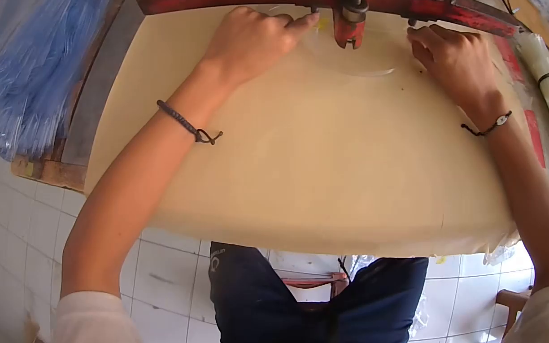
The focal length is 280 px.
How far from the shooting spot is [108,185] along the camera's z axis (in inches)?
8.97

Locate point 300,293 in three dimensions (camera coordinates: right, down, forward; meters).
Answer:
(0.110, 0.503, 1.057)

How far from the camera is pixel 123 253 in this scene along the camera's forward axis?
0.233 m

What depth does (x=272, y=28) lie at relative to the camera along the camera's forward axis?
0.240 m

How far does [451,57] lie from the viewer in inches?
8.63

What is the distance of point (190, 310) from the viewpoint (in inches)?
40.52

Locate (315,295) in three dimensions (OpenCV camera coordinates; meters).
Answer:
(0.176, 0.531, 1.088)

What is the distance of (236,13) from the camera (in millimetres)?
243

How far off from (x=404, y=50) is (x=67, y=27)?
0.480 metres

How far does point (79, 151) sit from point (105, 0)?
25.0 cm

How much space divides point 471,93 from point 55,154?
0.534 meters

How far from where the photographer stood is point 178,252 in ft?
3.590

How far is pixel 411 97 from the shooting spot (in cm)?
28.3

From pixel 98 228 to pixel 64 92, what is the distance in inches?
9.05

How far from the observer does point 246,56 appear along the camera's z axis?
0.847ft

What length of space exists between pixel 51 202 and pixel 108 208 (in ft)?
2.263

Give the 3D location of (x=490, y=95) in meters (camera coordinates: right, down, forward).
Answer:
(0.244, -0.078, 0.229)
